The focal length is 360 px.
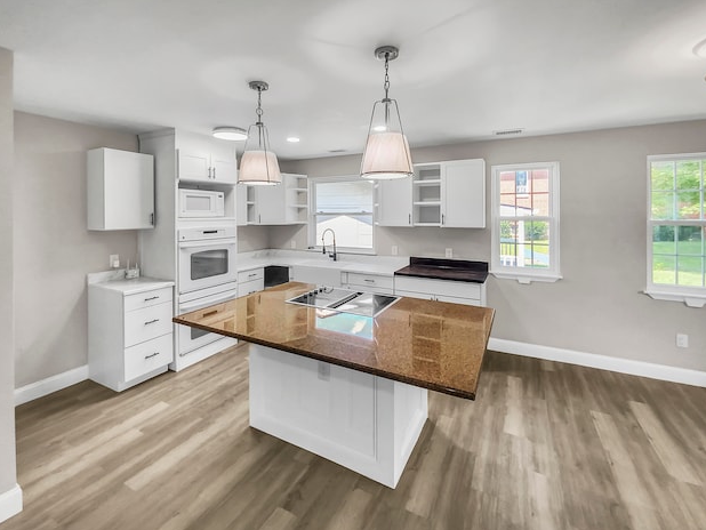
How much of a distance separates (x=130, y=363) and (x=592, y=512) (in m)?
3.53

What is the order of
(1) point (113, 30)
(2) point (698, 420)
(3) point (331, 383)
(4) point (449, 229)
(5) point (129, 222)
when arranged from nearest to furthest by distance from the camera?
(1) point (113, 30)
(3) point (331, 383)
(2) point (698, 420)
(5) point (129, 222)
(4) point (449, 229)

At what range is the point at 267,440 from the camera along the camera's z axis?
2.49 metres

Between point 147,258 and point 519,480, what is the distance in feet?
12.4

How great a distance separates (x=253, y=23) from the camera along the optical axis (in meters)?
1.64

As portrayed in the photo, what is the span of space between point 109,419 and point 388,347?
2429mm

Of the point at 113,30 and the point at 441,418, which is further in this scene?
the point at 441,418

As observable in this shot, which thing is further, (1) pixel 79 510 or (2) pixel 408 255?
(2) pixel 408 255

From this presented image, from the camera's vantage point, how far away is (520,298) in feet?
13.0

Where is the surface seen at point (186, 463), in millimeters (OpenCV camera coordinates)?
(-1051, 1255, 2265)

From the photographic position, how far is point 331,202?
16.9ft

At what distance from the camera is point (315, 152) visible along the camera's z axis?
4.71 metres

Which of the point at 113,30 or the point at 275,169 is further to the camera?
the point at 275,169

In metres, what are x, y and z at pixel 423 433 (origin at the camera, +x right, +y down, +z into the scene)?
(0.51, 1.21, 2.56)

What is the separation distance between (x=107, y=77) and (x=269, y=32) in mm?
1252

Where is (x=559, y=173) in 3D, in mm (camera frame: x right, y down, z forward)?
(2168, -967, 3715)

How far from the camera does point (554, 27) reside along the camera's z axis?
1.67m

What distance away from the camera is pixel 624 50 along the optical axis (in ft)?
6.22

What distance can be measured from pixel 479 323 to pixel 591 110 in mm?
2142

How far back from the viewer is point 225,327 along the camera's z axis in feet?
6.75

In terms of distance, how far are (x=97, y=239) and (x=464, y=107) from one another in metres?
3.58

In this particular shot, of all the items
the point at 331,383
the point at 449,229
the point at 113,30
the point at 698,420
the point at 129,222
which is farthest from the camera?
the point at 449,229

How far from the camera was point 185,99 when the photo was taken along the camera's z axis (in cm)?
266
